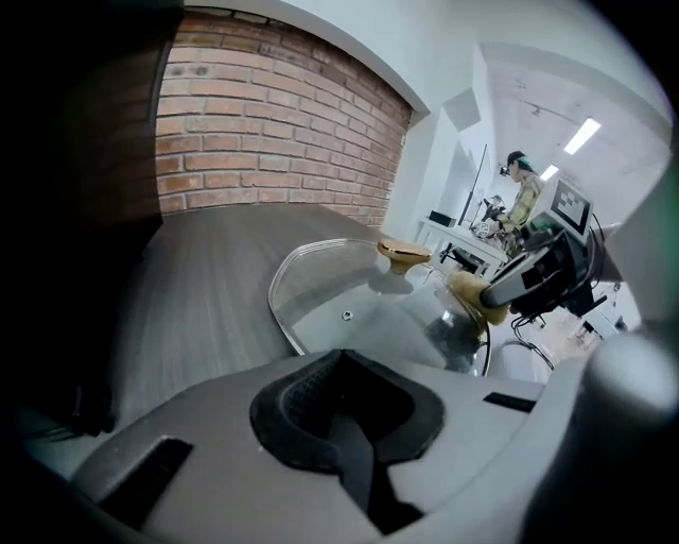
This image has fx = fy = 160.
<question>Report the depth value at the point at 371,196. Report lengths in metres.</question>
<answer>about 0.896m</answer>
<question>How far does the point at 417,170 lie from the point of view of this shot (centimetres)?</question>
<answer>about 83.1cm</answer>
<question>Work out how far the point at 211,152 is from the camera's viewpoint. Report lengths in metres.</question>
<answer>about 0.340m</answer>
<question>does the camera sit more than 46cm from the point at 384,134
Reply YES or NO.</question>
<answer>YES</answer>
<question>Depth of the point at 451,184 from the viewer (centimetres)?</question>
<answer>about 126.8cm</answer>
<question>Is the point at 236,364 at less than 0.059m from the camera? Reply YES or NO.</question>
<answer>NO</answer>
